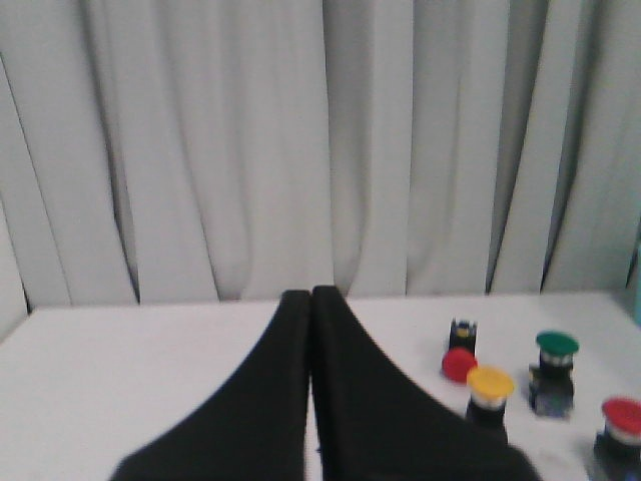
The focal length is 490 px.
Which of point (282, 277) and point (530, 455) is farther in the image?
point (282, 277)

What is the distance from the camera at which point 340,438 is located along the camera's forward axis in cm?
6.5

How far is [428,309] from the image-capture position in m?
0.677

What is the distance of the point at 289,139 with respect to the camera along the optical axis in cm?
60.9

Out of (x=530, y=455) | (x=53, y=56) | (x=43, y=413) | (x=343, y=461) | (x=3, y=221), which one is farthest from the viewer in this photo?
(x=3, y=221)

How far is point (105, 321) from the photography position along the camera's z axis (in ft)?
2.127

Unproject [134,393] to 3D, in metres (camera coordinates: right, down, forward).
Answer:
(-0.190, 0.178, 0.505)

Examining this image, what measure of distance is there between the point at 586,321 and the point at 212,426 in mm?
692

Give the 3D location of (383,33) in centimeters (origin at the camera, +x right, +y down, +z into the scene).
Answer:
(7.0, -21.0, 56.0)

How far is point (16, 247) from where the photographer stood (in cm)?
64.0

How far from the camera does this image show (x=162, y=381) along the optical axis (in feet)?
1.718

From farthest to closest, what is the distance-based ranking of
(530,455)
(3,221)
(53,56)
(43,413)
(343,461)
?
(3,221)
(53,56)
(43,413)
(530,455)
(343,461)

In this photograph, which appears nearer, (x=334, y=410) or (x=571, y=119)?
(x=334, y=410)

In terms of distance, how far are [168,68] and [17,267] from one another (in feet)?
1.097

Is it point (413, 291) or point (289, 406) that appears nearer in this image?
point (289, 406)

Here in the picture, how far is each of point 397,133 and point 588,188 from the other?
275mm

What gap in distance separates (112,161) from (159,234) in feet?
0.357

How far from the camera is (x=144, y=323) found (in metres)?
0.643

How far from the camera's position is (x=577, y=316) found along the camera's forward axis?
25.92 inches

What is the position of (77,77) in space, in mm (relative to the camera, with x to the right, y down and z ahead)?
(-280, -162, 570)

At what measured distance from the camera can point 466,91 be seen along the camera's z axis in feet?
1.973

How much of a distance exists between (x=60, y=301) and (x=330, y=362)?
0.689m

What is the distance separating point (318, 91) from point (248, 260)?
24.7 centimetres
